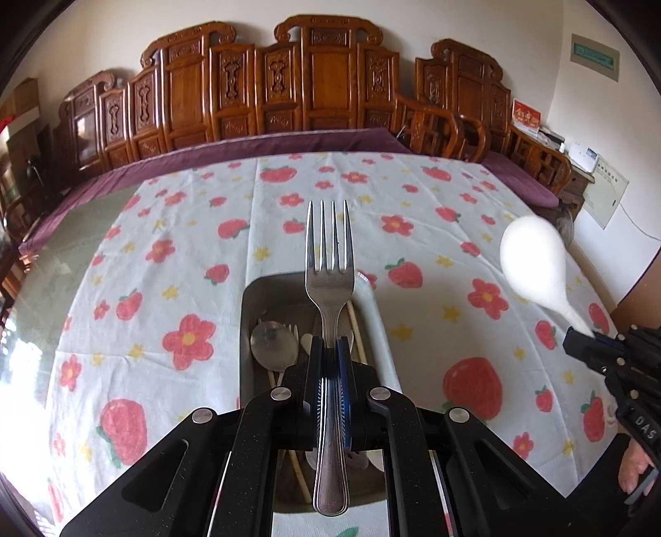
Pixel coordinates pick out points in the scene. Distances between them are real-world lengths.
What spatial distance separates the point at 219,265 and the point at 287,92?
1.060 meters

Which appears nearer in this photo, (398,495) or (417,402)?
(398,495)

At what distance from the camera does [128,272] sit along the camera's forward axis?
310 millimetres

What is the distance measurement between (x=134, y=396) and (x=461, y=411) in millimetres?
301

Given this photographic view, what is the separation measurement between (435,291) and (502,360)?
12.8cm

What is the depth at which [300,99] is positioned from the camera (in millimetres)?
970

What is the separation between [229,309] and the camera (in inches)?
11.05

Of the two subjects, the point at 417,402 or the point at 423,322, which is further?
the point at 423,322

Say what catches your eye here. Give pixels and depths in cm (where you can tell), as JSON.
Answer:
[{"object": "carved wooden bench", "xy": [313, 83], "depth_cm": 93.0}, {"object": "white spoon", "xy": [533, 260]}, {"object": "grey metal utensil box", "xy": [381, 330], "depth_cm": 21.0}, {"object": "steel spoon", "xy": [274, 345], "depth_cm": 22.7}, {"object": "steel fork", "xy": [330, 288], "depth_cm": 14.5}, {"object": "white cloth", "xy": [454, 231], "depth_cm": 40.1}]

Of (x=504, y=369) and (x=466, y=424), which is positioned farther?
(x=504, y=369)

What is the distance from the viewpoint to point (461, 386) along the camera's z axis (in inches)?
8.95

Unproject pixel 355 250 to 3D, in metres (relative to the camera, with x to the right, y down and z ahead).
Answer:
(0.035, -0.042, 0.353)

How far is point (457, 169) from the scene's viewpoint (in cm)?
60.2

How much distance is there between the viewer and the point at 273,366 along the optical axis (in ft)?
0.733

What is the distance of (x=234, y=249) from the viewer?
13.59 inches

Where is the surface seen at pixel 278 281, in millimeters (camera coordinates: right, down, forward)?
(-51, 0, 249)

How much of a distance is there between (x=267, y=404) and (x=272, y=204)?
0.397 metres

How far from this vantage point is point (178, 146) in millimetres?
977
